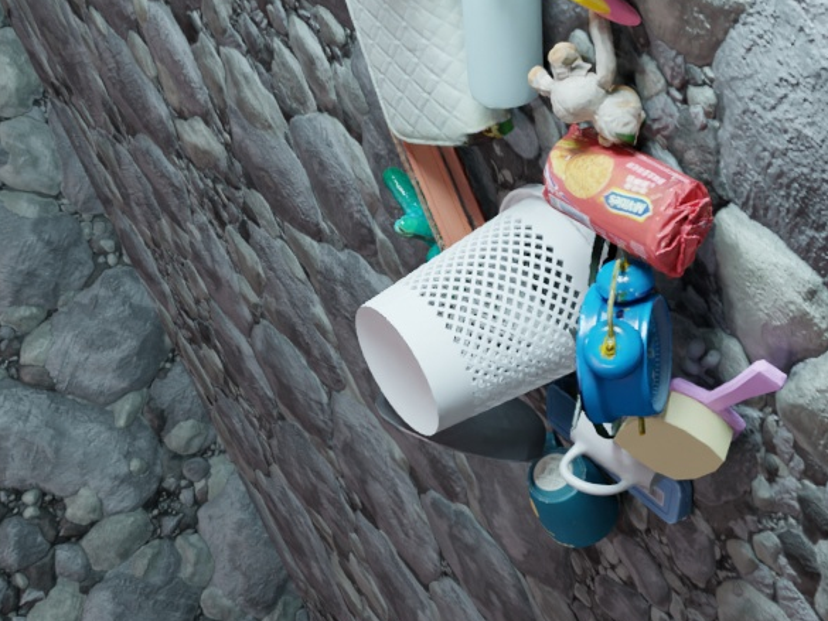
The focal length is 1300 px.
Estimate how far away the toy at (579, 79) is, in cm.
101.4
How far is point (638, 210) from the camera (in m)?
1.000
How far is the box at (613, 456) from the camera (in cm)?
132.9
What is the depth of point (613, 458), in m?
1.204
